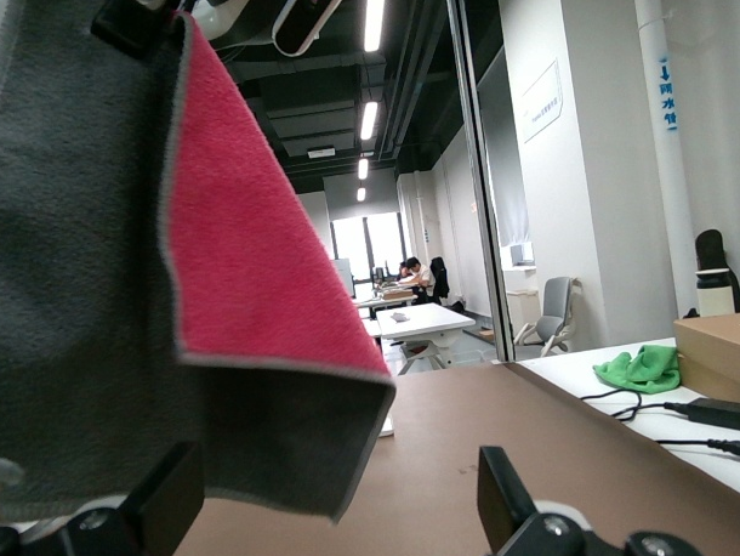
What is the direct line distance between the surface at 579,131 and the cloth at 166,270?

9 feet.

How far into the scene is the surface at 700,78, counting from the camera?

8 feet.

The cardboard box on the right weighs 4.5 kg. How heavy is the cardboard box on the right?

The cardboard box weighs 4.5 kg.

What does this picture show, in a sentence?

A two-tone grey and pinkish-red cloth hangs in front of the camera over a brown table, with an office-like room in the background.

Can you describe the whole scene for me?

A grey and pinkish-red cloth hangs close to the camera above a brown tabletop, with black gripper parts at the bottom edge. On the right are a green cloth, a cardboard box and black cables on a white surface. Behind them is a bright room with white desks, a grey chair, ceiling lights and people sitting near a window.

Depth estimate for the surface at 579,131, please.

9 feet.

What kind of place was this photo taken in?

An office or lab workspace

